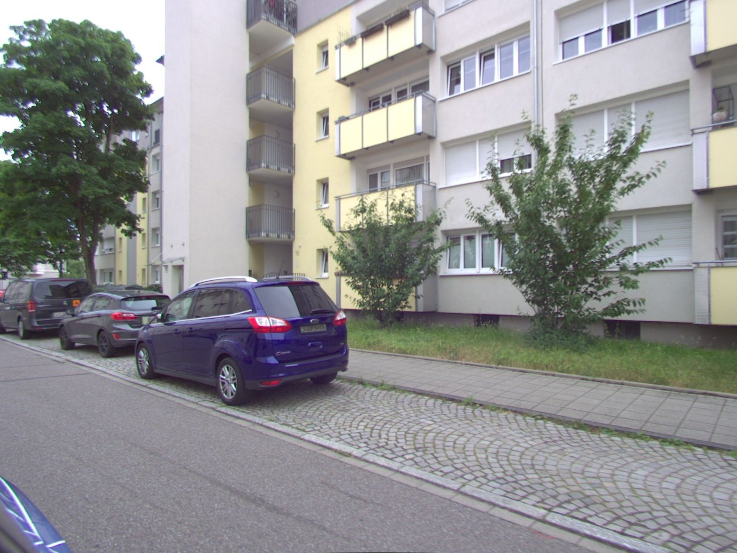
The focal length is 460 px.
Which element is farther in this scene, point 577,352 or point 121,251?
point 121,251

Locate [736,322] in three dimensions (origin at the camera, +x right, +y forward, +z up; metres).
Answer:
(7.30, 8.91, -0.89)

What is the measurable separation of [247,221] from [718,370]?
16849mm

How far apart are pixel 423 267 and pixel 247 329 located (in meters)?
6.76

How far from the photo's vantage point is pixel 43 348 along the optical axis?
1331cm

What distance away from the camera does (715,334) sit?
993 centimetres

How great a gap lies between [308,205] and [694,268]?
1365 centimetres

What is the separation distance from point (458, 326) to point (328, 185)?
7.86 m

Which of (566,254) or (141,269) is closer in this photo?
(566,254)

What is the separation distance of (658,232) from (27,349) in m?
16.7

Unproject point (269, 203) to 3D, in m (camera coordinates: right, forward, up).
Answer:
(-4.62, 21.60, 3.29)

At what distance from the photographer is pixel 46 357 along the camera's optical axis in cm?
1119

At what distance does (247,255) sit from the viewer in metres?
19.5

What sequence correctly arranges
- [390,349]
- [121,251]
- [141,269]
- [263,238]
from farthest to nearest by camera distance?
[121,251], [141,269], [263,238], [390,349]

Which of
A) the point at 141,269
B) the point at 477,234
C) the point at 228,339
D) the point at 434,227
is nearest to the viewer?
the point at 228,339

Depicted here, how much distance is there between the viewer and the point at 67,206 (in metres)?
26.8

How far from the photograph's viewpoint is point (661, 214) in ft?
35.3

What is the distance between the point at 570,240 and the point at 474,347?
324cm

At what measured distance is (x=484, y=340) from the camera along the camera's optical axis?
33.4 ft

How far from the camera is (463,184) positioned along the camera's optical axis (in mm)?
14461

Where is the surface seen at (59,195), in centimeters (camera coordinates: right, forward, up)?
(-1985, 3015, 505)

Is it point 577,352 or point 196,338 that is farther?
point 577,352

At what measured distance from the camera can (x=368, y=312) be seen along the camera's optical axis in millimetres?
12436
